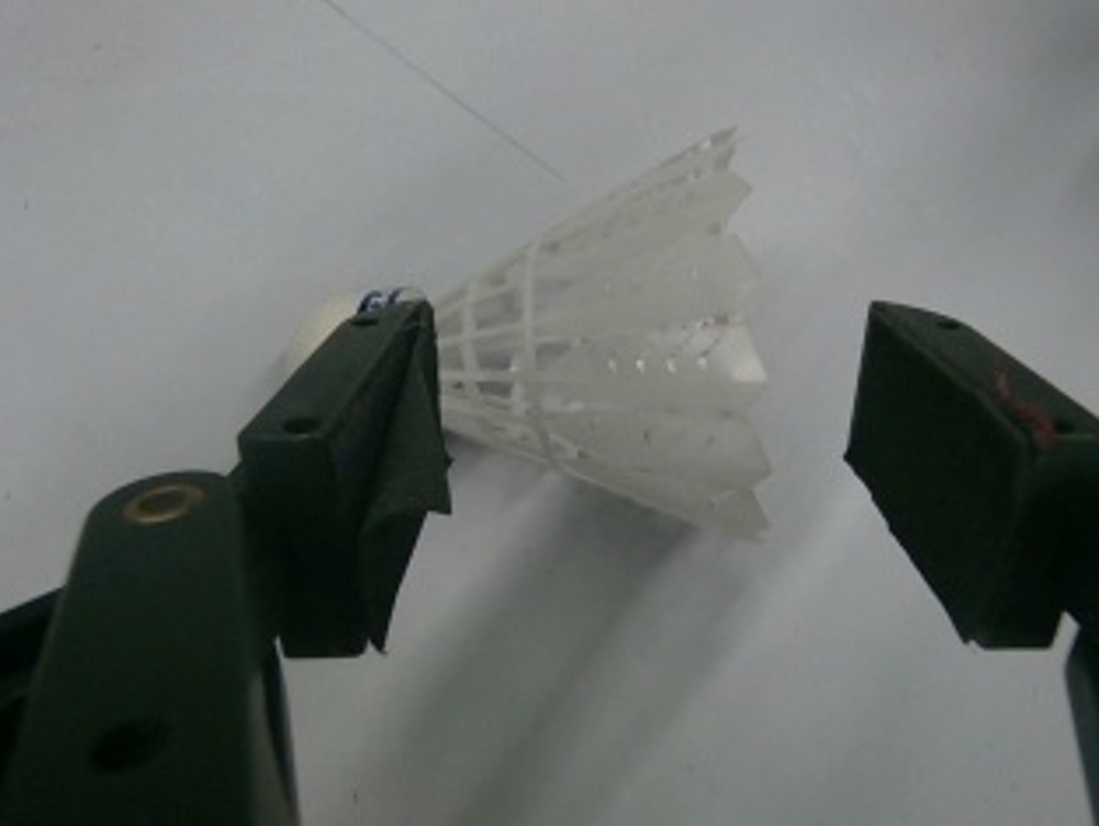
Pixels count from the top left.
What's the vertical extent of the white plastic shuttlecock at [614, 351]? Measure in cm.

It stands 5.7 centimeters high.

